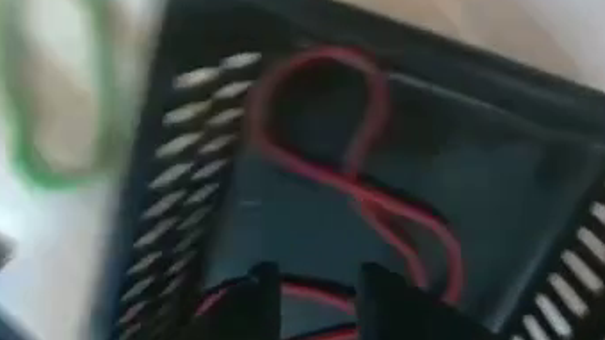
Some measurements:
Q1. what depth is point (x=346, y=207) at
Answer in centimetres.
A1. 15.5 cm

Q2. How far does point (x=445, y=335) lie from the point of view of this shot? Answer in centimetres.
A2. 7.6 cm

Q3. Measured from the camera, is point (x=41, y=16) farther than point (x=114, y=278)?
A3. yep

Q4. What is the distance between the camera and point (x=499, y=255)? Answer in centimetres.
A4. 15.6 cm

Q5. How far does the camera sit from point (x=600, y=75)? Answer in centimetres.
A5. 14.0 cm

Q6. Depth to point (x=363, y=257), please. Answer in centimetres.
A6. 16.1 cm

